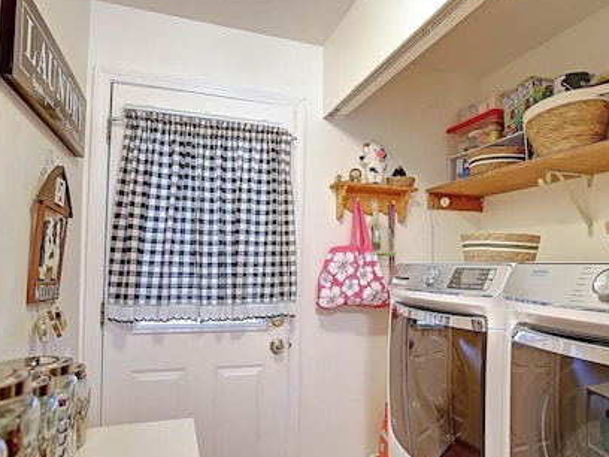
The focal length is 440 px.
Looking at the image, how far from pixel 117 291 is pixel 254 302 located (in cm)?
58

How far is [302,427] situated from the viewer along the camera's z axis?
214 centimetres

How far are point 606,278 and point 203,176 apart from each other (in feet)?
5.35

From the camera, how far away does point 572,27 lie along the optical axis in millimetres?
1943

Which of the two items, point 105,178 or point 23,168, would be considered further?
point 105,178

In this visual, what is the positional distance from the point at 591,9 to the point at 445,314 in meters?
1.48

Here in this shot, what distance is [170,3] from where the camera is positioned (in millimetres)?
2042

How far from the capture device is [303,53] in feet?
7.59

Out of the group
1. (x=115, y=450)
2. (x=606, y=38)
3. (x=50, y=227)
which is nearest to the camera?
(x=115, y=450)

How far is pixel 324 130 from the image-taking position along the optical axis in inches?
90.3

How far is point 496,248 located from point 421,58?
1.27 metres

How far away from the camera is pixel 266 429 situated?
208 centimetres

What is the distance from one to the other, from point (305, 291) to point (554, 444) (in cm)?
137

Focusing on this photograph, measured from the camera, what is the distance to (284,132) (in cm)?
217

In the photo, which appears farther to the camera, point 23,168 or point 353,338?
point 353,338

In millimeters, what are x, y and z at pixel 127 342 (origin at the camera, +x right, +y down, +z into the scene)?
(-776, 511, 1973)

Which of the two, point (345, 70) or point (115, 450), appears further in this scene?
point (345, 70)

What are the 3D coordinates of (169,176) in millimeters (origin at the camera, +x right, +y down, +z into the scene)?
(-586, -220, 2001)

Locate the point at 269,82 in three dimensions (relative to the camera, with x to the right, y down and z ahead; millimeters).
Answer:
(-165, -715, 2252)

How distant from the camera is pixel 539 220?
2.03 meters

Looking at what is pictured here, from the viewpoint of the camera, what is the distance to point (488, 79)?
248 centimetres

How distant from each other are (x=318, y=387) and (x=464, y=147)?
1.52 m

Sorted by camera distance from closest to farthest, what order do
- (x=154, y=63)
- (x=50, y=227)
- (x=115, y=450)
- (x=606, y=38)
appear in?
1. (x=115, y=450)
2. (x=50, y=227)
3. (x=606, y=38)
4. (x=154, y=63)
